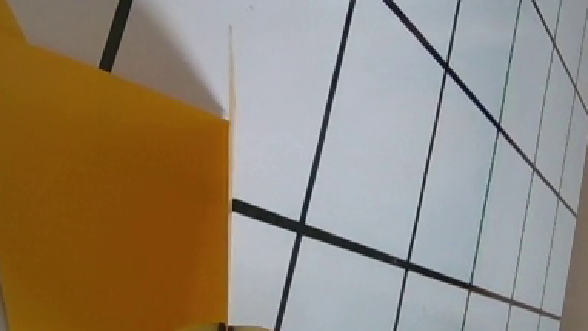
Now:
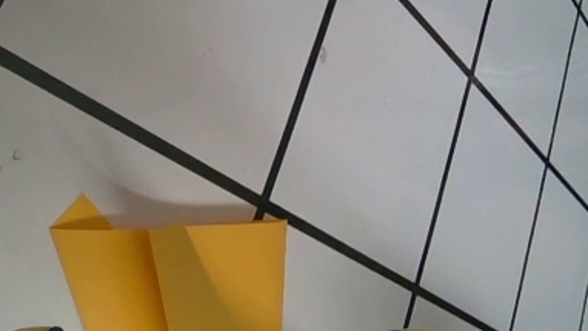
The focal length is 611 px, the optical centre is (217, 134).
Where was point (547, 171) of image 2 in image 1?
[446, 77]
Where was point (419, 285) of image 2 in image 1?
[304, 222]
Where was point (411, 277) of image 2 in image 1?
[295, 215]
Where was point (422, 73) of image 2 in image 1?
out of view
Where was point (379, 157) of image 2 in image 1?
[249, 77]
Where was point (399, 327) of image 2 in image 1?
[284, 273]
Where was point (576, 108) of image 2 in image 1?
[476, 6]
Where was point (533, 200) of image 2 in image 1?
[432, 110]
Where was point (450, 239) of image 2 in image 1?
[341, 165]
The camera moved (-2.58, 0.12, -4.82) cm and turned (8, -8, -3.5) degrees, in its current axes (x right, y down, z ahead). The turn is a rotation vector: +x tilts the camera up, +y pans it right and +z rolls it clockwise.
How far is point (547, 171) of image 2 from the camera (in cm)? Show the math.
In image 1: (446, 77)
Lens distortion: small
Corrected for the turn = (446, 77) rotated by (-8, 8, 3.5) degrees = (550, 179)
Shift in y = 179 − 171 = 8 px, too small to triangulate
Depth ≈ 33.9 cm
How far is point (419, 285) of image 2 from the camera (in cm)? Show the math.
In image 1: (304, 222)
Lens distortion: small
Corrected for the turn = (304, 222) rotated by (-8, 8, 3.5) degrees = (389, 324)
Shift in y = 324 − 285 = 39 px
Pixels from centre = 324 − 134 = 190 px
Depth = (focal length × move down − pixels from centre × move ahead) / shift = (611 × 0.12 − 190 × (-4.82)) / 39 = (73.32 − (-915.8)) / 39 = 989.12 / 39 = 25.4 cm
